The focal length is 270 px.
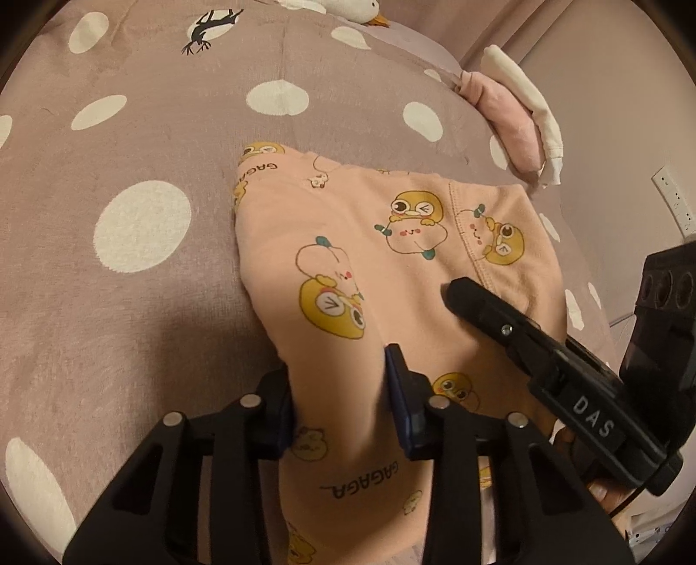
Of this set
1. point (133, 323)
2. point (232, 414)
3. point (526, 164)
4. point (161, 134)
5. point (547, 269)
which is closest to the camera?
point (232, 414)

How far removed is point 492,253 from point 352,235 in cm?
8.2

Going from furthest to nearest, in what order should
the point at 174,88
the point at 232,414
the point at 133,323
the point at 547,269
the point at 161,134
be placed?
the point at 174,88 → the point at 161,134 → the point at 547,269 → the point at 133,323 → the point at 232,414

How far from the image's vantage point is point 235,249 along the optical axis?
13.9cm

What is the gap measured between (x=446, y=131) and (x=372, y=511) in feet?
1.385

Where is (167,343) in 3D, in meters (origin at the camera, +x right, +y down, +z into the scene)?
(-0.085, 0.027, 0.102)

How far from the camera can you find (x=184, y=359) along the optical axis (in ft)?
0.337

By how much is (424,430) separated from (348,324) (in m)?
0.048

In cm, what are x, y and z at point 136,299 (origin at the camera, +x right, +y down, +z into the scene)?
(-10.6, 0.7, 10.2)

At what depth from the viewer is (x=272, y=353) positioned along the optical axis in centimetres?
12.3

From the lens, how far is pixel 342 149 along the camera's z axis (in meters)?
0.225

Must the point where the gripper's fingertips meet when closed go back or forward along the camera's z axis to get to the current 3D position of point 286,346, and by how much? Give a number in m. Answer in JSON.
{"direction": "back", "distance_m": 0.038}

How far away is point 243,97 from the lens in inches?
8.13

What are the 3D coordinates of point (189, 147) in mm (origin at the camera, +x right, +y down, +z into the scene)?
(-123, -107, 159)

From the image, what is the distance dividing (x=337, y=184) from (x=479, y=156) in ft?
1.062

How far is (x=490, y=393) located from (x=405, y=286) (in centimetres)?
7.4

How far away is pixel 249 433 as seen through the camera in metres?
0.065

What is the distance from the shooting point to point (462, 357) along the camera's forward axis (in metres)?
0.124

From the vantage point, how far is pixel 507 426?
0.061 meters

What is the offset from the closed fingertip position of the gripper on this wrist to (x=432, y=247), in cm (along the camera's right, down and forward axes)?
(5.1, -5.7, 2.4)

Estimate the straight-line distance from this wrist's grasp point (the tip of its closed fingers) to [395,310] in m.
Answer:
0.034

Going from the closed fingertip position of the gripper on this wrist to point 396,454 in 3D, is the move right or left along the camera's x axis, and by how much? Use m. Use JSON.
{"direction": "right", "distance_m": 0.019}

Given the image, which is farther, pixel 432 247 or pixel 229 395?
pixel 432 247

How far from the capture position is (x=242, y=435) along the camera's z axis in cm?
6.0

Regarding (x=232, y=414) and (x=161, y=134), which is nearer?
(x=232, y=414)

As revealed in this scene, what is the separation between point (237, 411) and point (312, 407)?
25 millimetres

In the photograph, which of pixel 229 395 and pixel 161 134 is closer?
pixel 229 395
